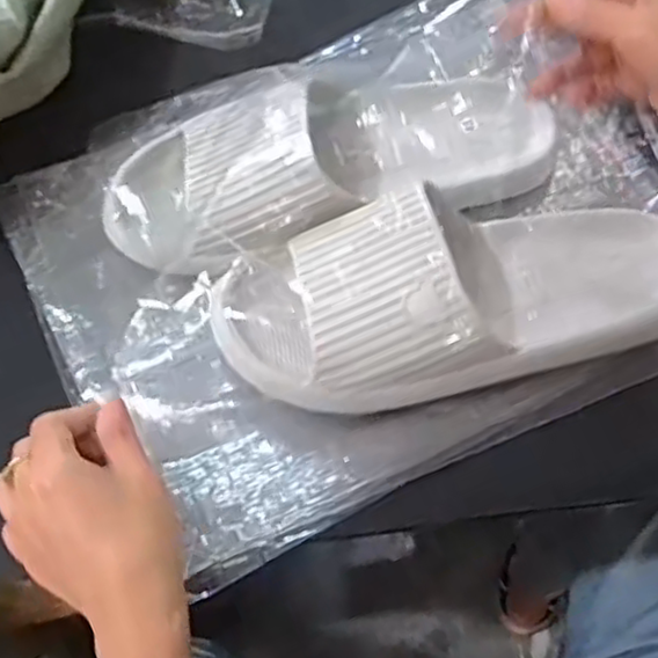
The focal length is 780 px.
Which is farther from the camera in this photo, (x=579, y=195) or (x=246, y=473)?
(x=579, y=195)

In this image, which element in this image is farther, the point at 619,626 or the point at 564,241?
the point at 619,626

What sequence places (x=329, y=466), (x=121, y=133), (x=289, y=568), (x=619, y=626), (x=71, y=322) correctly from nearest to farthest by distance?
(x=329, y=466)
(x=71, y=322)
(x=121, y=133)
(x=619, y=626)
(x=289, y=568)

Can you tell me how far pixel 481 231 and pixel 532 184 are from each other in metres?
0.066

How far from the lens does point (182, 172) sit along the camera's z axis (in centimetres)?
48.5

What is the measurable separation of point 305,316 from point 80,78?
0.967 feet

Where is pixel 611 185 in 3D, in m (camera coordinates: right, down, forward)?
(0.187, -0.095, 0.514)

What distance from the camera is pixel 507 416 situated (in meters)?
0.437

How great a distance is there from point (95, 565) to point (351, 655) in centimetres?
88.5

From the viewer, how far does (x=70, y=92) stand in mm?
598

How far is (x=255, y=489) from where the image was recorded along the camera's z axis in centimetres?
43.3

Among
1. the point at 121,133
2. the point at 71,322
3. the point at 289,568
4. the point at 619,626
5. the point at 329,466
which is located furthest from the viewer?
the point at 289,568

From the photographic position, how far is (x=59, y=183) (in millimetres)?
537

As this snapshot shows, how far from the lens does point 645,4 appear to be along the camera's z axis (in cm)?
38.3

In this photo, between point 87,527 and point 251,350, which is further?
point 251,350

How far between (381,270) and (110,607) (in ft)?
0.700

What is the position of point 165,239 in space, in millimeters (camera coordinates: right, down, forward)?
(-97, -53, 475)

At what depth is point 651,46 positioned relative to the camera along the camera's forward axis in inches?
15.19

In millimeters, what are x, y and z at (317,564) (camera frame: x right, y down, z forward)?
(-16, 350, 1148)

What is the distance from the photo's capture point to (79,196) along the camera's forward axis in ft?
1.747

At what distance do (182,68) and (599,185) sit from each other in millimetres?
312

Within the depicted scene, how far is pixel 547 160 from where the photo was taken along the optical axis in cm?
51.1

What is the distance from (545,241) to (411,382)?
0.132 m
